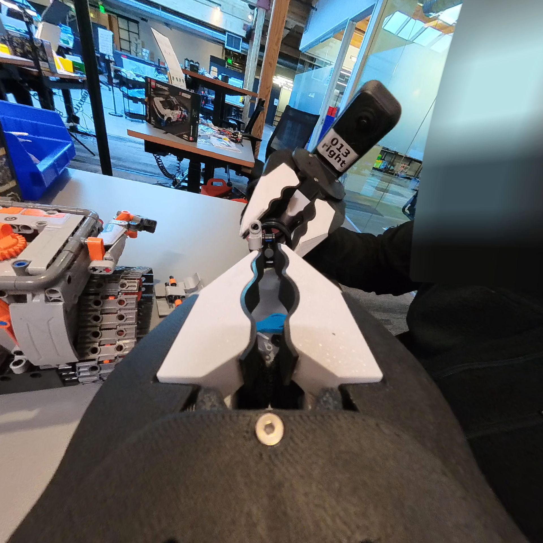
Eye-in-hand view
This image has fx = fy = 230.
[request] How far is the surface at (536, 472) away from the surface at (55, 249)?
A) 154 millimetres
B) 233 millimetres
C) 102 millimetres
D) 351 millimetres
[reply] D
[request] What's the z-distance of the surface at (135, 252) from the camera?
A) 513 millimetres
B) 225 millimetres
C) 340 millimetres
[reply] C
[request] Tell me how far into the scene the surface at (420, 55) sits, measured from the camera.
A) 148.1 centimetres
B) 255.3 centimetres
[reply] B
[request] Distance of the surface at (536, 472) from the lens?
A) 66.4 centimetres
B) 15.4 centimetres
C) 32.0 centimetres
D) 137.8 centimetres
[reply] B
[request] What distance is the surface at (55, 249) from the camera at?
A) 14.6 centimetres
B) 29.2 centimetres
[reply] A
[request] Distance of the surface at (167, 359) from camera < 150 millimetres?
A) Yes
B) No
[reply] A
